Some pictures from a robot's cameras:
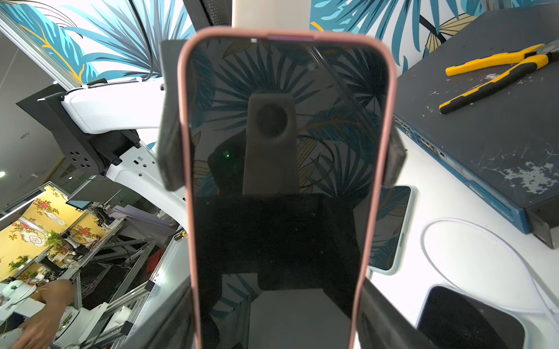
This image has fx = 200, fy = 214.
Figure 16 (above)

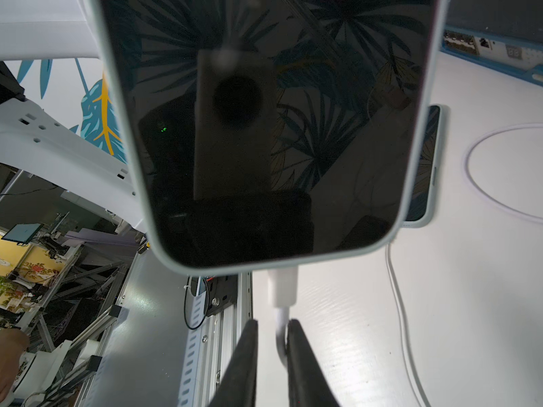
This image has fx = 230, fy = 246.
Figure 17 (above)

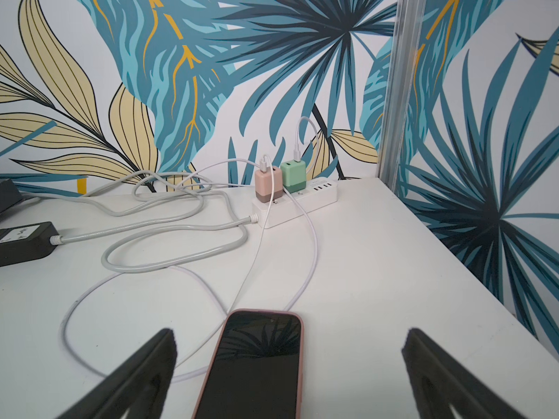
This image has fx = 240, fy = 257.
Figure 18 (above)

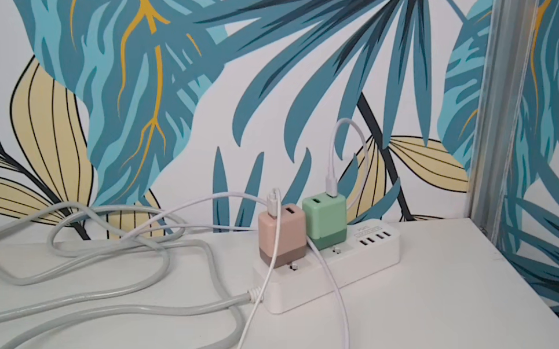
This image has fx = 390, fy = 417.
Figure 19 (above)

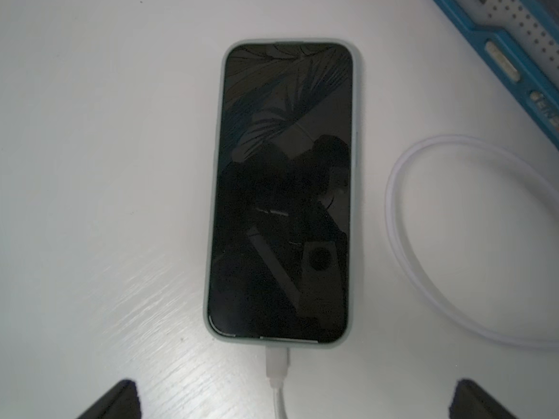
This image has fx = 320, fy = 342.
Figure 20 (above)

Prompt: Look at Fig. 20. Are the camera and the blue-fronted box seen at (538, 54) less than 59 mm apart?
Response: no

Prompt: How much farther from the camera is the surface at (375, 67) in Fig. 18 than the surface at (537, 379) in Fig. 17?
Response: 328 mm

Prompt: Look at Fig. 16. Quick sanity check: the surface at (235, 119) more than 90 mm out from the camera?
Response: no

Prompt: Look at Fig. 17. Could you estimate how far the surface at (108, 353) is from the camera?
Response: 581 mm

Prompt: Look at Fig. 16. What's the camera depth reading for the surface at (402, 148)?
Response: 72 mm

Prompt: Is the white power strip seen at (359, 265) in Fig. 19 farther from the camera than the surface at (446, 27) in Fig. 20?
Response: yes

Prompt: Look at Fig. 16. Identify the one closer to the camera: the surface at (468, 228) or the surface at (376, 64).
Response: the surface at (376, 64)

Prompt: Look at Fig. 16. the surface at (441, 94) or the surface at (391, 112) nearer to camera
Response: the surface at (391, 112)

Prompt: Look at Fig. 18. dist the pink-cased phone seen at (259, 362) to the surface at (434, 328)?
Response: 166 mm

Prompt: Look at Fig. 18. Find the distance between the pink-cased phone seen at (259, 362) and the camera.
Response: 200 mm

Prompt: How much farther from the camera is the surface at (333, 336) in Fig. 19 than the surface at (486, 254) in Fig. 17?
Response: 134 mm

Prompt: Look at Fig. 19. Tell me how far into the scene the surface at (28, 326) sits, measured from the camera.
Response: 364 mm

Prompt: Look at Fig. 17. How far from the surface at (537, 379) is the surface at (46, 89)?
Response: 854 mm

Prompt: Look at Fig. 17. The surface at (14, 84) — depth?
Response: 254 mm

